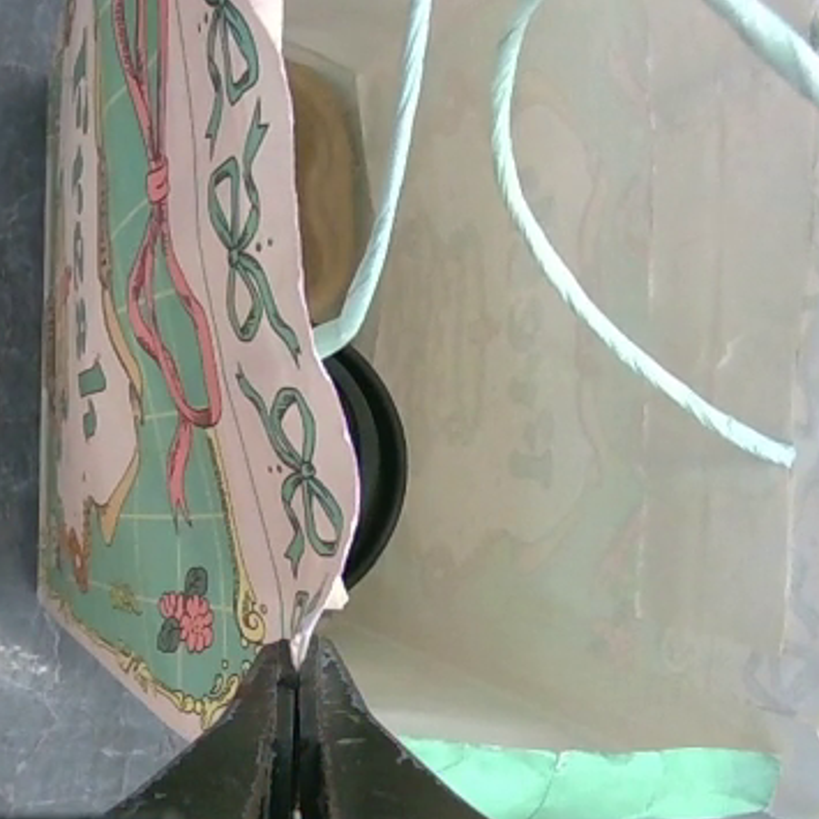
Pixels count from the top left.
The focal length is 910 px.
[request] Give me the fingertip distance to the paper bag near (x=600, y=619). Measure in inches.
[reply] about 4.8 inches
